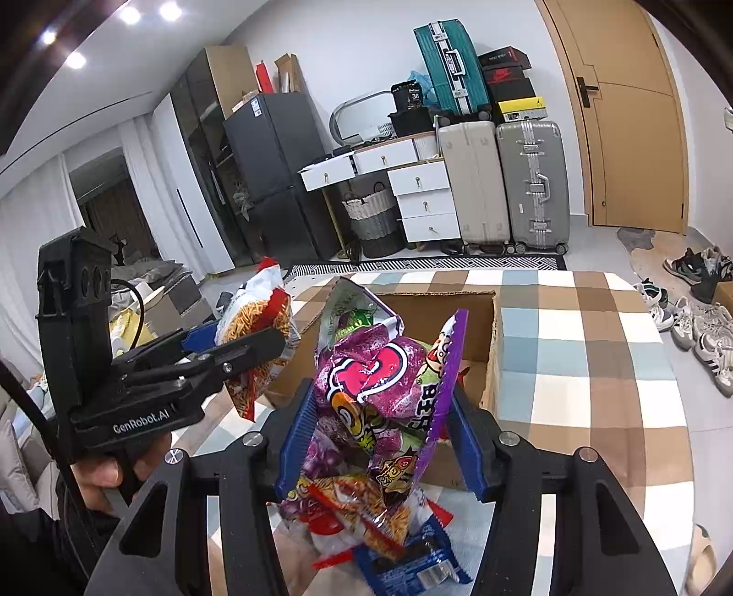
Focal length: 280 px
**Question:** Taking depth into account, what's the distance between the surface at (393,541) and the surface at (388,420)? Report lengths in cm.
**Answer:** Estimated: 13.6 centimetres.

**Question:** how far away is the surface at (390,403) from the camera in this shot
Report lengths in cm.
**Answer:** Close to 9.8 centimetres.

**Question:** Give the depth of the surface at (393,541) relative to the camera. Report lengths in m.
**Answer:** The surface at (393,541) sits about 0.156 metres away.

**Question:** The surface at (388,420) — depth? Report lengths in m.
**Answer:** 0.100 metres.

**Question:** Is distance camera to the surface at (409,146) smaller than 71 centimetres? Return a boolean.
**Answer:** false

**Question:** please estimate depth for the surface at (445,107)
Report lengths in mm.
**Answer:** 1401 millimetres or so.

